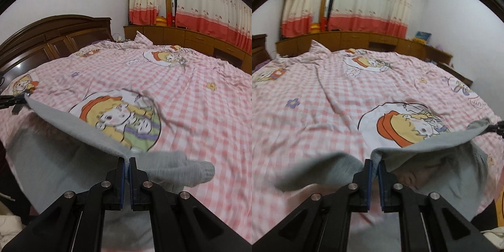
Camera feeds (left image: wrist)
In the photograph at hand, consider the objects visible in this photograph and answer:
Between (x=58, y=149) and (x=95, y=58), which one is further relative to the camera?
(x=95, y=58)

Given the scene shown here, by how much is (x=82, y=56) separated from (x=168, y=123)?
31.48 inches

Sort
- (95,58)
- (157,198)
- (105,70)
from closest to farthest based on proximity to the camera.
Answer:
(157,198), (105,70), (95,58)

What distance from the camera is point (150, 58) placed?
2.048 ft

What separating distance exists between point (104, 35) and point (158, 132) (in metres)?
1.76

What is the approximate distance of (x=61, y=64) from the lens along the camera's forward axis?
2.315 feet

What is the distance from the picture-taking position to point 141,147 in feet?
0.87

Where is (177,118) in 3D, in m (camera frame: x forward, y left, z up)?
(0.304, -0.140, 0.022)

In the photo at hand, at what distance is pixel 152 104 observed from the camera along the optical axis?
34.9 cm

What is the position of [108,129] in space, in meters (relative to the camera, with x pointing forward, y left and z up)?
(0.300, 0.044, -0.009)

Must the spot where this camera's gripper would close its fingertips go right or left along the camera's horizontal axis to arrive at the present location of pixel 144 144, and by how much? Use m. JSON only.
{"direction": "right", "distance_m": 0.039}

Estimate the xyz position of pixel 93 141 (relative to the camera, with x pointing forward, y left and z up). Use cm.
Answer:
(13.1, 3.7, -1.7)

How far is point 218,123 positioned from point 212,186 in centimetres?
19.3

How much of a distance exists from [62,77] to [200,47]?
2.06 metres

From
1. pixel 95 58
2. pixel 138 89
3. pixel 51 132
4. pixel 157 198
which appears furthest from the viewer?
pixel 95 58

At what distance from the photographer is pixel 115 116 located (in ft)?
1.08

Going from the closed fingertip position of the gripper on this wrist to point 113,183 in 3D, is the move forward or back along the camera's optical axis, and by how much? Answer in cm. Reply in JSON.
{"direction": "back", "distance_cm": 4.7}

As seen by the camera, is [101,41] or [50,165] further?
[101,41]

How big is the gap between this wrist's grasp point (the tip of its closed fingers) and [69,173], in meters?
0.17

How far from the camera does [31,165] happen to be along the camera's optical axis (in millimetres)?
240

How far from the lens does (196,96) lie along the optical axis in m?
0.37

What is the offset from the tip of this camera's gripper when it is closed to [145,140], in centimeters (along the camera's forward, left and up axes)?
(15.1, -4.3, 0.6)

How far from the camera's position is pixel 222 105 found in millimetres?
324

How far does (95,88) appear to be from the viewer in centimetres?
49.2

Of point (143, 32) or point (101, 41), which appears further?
point (143, 32)

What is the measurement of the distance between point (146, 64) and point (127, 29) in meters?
2.00

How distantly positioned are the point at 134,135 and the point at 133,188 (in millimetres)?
213
